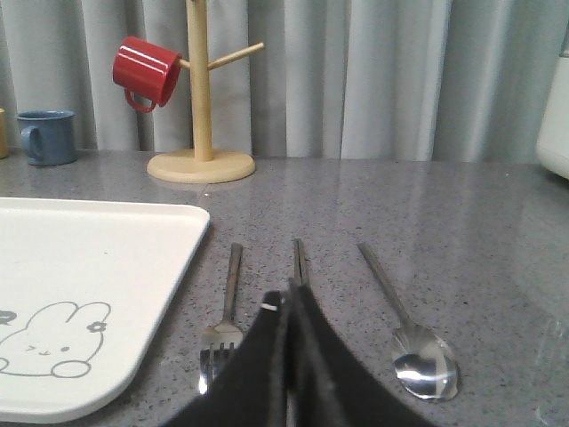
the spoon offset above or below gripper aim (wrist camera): 0.104 meters down
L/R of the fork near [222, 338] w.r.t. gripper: left
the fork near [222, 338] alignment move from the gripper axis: 0.040 meters to the left; 0.099 meters down
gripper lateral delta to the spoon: 0.078 meters to the right
